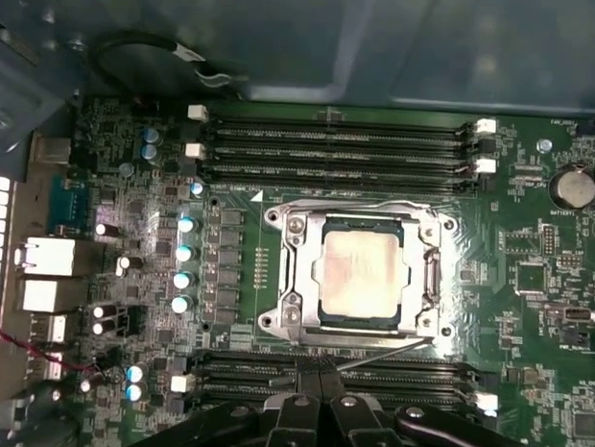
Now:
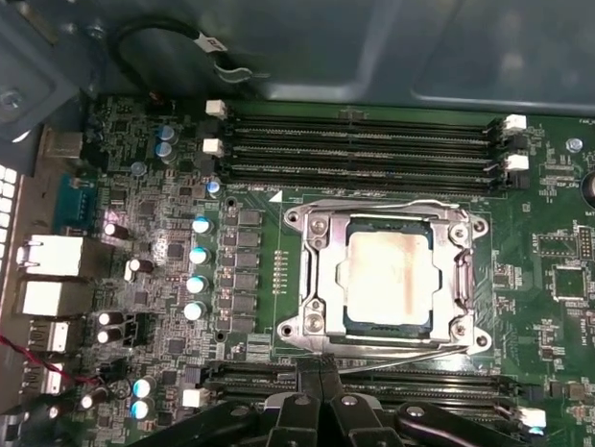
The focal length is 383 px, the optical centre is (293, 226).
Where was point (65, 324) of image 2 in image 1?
[63, 317]
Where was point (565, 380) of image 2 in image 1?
[521, 366]
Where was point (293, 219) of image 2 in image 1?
[273, 218]
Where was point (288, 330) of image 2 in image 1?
[268, 321]
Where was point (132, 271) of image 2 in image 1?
[123, 268]
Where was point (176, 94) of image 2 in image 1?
[160, 94]
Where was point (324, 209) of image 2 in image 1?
[302, 208]
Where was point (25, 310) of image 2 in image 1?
[25, 307]
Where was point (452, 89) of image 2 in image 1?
[426, 93]
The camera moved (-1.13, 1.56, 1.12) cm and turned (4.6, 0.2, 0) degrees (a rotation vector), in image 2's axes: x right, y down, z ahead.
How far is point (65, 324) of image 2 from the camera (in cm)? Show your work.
Match in image 1: (63, 317)
Lens distortion: small
Without the rotation = (63, 317) rotated by (-4.6, -0.2, 0) degrees = (56, 350)
Disparity in y = 350 - 324 = 26 px
Pixels from centre = 350 - 226 = 124 px
Depth = (focal length × move down - pixels from centre × move ahead) / disparity = (383 × 1.56 - 124 × 1.12) / 26 = (597.48 - 138.88) / 26 = 458.6 / 26 = 17.6 cm
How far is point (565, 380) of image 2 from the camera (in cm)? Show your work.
Match in image 1: (521, 366)
Lens distortion: small
Without the rotation = (521, 366) rotated by (-4.6, -0.2, 0) degrees = (527, 402)
Disparity in x = 527 - 565 = -38 px
Pixels from centre = 527 - 293 = 234 px
Depth = (focal length × move right - pixels from centre × move ahead) / disparity = (383 × (-1.13) - 234 × 1.12) / (-38) = (-432.79 - 262.08) / (-38) = -694.87 / (-38) = 18.3 cm
